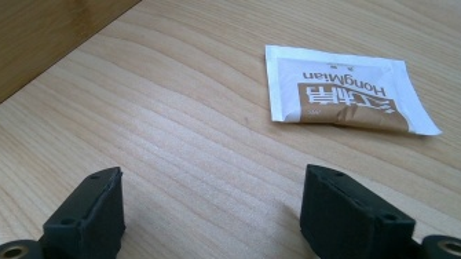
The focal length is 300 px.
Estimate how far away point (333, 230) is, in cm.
7.6
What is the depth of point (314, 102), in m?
0.12
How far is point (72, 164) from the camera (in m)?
0.12
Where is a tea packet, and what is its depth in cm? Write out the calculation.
Position in the image: (348, 90)
Opposite edges: (268, 82), (417, 96)
Apparent span = sqrt((417 - 268)**2 + (96 - 82)**2) = 150 px
Real span ~ 6.8 cm
Distance = focal length * real span / apparent span = 300 * 6.8 / 150 = 13.6 cm
